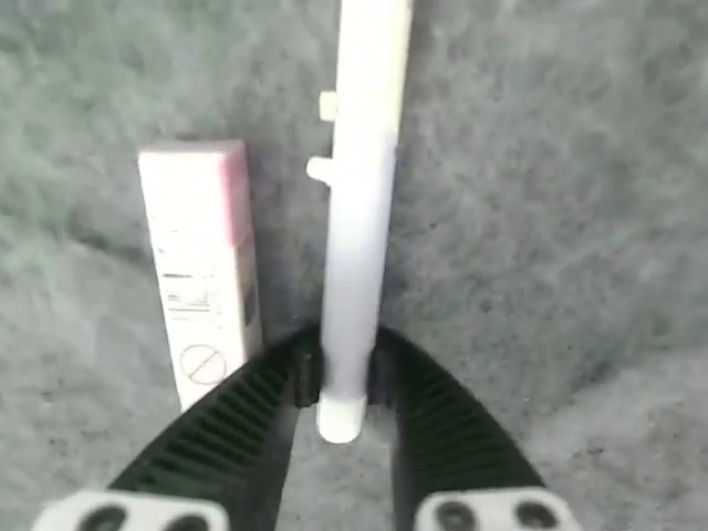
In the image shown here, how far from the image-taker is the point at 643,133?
0.10 metres

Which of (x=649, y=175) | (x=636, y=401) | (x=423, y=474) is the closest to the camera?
(x=423, y=474)

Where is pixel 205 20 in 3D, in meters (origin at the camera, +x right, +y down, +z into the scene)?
(-0.030, -0.045, 0.092)

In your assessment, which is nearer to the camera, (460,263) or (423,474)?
(423,474)

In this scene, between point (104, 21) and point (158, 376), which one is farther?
point (158, 376)

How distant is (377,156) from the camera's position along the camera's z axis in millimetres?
92

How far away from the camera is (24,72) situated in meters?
0.10

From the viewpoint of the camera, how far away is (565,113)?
0.10 metres

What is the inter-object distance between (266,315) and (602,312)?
3.06 inches

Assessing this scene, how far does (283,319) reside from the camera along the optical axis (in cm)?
11.7

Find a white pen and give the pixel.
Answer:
[361, 200]

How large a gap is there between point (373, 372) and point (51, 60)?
91 millimetres

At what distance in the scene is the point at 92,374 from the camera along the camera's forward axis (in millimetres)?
123

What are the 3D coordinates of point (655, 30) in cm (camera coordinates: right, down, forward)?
(5.4, -4.4, 9.3)

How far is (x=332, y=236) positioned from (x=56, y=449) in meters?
0.10

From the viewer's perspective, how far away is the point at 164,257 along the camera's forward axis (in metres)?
0.10

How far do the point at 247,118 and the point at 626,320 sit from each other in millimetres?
95

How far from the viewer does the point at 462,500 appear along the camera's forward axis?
0.07 meters
